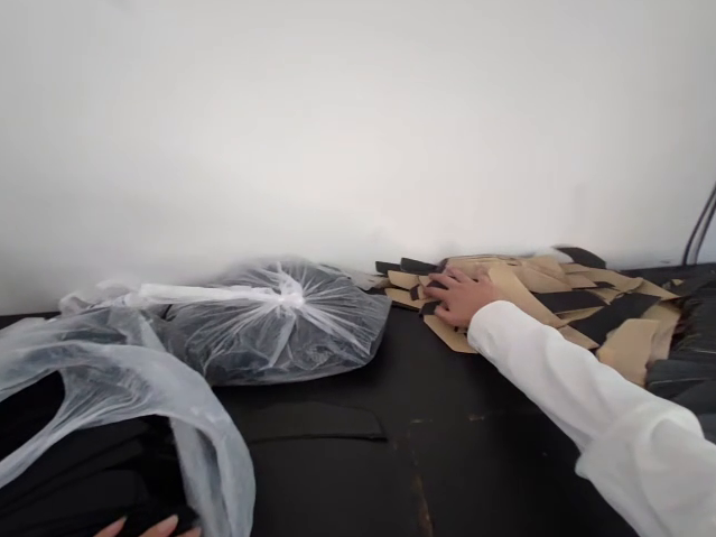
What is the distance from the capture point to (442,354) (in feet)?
1.72

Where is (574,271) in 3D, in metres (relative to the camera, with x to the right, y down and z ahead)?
(0.350, 0.002, 0.609)

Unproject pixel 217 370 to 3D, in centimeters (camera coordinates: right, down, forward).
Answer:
(-17.7, 16.5, 45.9)

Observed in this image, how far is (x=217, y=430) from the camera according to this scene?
0.36 meters

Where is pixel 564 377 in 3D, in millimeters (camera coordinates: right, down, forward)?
(175, 121, 335)

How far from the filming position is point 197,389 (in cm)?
37.6

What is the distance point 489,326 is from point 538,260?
0.791 feet

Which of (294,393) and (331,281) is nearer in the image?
(294,393)

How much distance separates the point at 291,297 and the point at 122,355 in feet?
0.66

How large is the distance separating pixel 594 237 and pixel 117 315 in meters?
0.78

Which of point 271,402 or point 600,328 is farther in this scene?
point 600,328

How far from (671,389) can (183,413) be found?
0.52 m

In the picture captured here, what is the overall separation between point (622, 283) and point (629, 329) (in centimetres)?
13.9

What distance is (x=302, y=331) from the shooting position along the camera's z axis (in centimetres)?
46.5

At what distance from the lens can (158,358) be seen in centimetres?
39.2

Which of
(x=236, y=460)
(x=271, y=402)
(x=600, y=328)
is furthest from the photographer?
(x=600, y=328)

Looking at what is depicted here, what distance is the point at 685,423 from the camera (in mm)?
278

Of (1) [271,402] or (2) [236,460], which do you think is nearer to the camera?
(2) [236,460]

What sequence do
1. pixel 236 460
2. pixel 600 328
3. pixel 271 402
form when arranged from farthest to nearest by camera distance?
1. pixel 600 328
2. pixel 271 402
3. pixel 236 460

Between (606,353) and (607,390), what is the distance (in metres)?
0.22

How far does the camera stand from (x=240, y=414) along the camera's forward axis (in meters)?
0.46

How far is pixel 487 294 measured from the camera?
0.53m

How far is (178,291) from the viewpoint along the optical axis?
382mm
